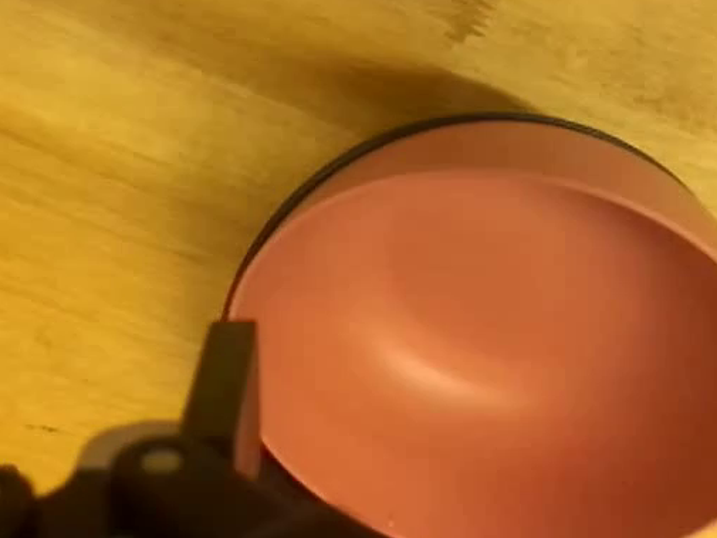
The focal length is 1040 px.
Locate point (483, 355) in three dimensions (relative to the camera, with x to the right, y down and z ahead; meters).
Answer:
(0.047, 0.033, 0.398)

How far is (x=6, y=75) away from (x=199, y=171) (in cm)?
7.7

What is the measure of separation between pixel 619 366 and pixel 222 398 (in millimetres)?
278

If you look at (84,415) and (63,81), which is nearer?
(63,81)

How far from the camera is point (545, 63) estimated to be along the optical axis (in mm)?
383

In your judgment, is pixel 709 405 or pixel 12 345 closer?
pixel 709 405

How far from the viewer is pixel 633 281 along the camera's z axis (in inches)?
14.62

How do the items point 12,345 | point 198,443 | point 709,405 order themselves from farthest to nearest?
1. point 12,345
2. point 709,405
3. point 198,443

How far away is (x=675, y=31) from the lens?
1.251 feet

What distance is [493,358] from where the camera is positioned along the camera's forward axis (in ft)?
1.307

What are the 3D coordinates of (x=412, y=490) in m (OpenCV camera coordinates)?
(0.019, 0.081, 0.382)

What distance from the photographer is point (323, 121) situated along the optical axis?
15.16 inches

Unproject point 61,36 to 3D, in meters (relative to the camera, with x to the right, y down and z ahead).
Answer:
(-0.107, -0.084, 0.371)

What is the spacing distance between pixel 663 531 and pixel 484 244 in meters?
0.115

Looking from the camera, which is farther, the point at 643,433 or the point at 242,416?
the point at 643,433

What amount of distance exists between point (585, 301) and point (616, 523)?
0.258ft

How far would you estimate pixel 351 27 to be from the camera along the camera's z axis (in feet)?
1.229

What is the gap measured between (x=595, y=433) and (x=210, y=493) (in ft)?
0.974

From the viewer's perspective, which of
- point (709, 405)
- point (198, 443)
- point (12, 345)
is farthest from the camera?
point (12, 345)

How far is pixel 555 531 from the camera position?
369mm

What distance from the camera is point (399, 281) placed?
385 millimetres

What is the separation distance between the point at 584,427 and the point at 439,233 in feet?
0.298

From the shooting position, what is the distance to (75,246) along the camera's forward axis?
1.301 feet
